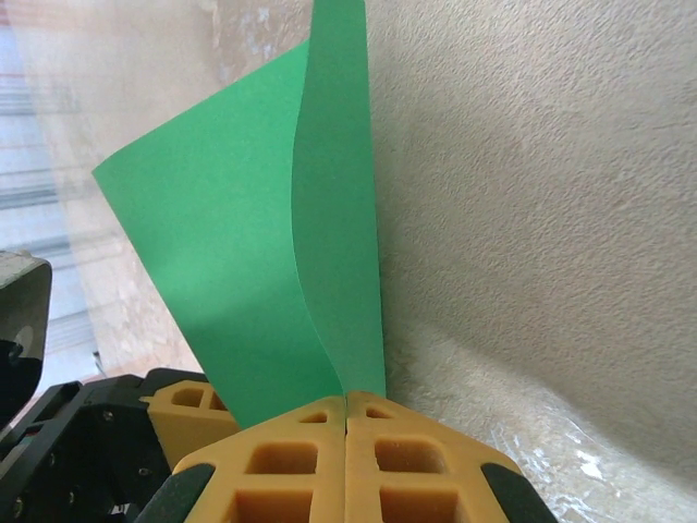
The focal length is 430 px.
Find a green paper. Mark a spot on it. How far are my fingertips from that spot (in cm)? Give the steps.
Where the fingertips would meet: pixel (349, 413), depth ≈ 9.4 cm
Green paper: pixel (243, 202), depth ≈ 11.0 cm
Forward = object depth - fingertip depth = 11.0 - 9.4 = 1.6 cm
Right of the fingertips ≈ -2.7 cm
Down from the fingertips ≈ -4.8 cm
Total distance = sqrt(forward^2 + right^2 + down^2) = sqrt(1.6^2 + (-2.7)^2 + (-4.8)^2) = 5.7 cm
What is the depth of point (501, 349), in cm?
9.8
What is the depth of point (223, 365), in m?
0.125
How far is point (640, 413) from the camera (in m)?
0.079
